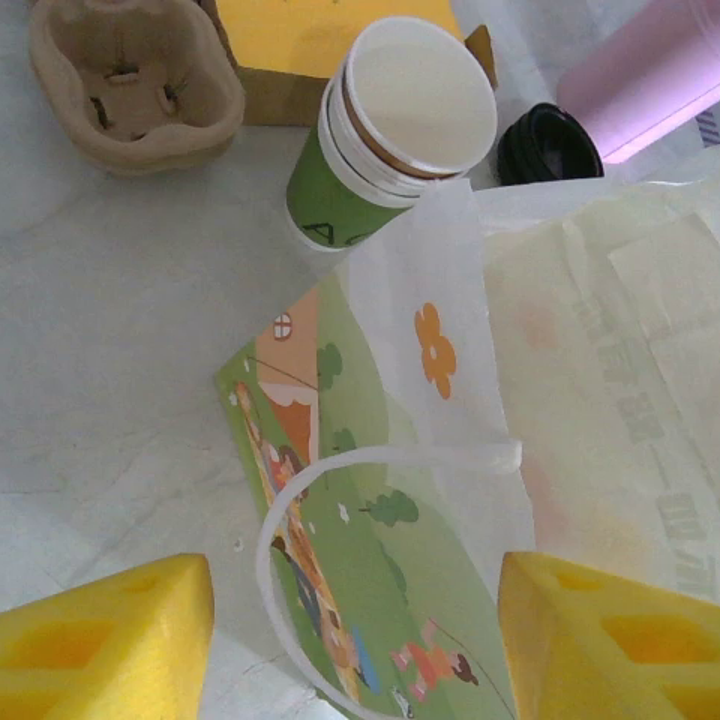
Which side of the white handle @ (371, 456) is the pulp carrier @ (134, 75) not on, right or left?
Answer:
right
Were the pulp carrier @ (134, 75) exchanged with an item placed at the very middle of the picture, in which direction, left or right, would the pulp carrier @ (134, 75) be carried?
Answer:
right
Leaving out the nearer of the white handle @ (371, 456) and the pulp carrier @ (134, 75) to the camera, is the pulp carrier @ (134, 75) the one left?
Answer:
yes
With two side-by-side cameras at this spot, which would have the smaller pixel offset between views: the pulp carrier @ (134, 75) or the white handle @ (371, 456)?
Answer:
the pulp carrier
